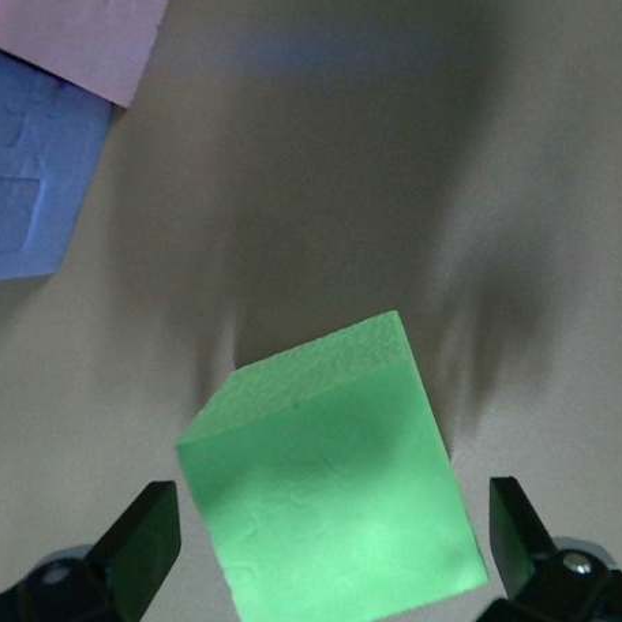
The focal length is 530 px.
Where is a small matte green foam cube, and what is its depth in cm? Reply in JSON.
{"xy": [317, 468], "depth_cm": 11.9}
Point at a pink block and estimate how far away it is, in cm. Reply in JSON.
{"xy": [81, 22], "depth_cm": 12.9}
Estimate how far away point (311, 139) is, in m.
0.169
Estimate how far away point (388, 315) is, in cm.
17.2
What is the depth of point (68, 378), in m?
0.179
